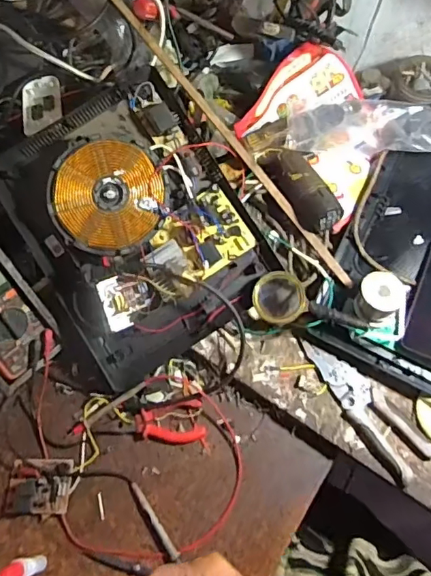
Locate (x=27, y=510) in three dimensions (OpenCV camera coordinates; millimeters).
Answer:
(-228, 262, 669)

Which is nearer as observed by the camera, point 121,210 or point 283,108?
point 121,210

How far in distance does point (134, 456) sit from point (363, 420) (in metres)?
0.293

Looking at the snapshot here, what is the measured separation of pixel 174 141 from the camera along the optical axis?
26.93 inches

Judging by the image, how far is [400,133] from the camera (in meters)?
0.722

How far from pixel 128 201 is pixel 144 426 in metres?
0.296

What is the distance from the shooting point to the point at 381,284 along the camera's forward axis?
65.1 centimetres

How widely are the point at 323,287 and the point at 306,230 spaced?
8.1cm

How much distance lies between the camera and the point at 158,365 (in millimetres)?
720

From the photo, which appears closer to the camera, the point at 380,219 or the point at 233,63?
the point at 380,219

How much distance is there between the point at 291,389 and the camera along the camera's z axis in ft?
2.278

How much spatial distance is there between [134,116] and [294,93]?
0.842 feet

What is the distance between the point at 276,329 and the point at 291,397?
0.088 m

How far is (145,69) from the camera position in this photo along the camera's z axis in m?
0.665

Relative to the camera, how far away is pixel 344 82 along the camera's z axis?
771 millimetres

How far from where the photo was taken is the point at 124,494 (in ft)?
2.256

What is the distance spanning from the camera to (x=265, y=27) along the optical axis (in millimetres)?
717

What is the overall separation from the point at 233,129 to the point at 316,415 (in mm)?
404

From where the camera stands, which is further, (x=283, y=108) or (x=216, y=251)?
(x=283, y=108)

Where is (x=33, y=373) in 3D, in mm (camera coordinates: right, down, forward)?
(-247, 110, 713)

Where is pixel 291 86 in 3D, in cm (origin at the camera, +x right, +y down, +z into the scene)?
(11.9, -31.4, 74.8)
